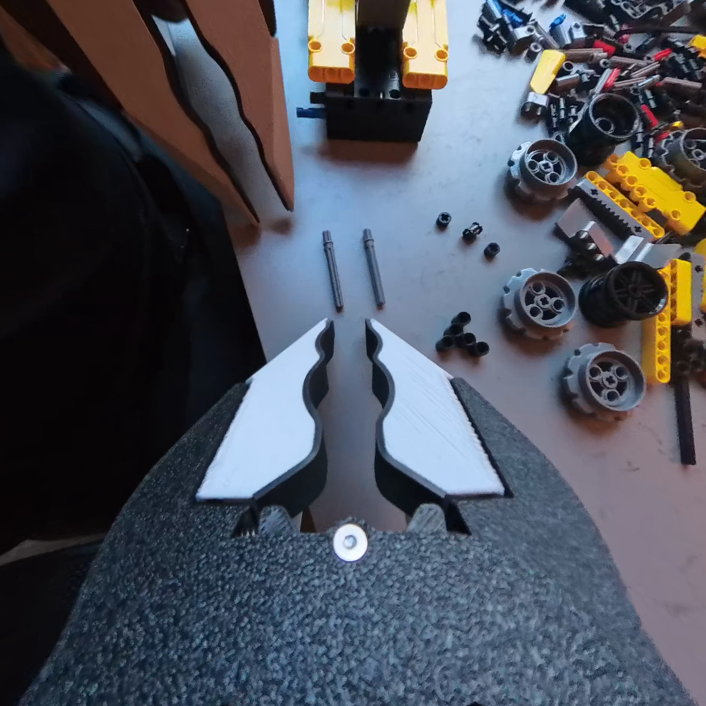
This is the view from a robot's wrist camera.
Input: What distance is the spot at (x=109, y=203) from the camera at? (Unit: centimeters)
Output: 20.2 cm
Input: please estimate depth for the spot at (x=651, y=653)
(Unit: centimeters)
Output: 4.3 cm
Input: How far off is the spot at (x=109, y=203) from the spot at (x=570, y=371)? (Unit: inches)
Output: 11.9 in
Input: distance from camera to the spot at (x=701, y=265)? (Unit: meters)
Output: 0.168 m
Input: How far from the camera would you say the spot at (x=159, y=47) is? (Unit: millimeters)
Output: 108 mm
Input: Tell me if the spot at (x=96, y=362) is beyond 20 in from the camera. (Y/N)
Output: N
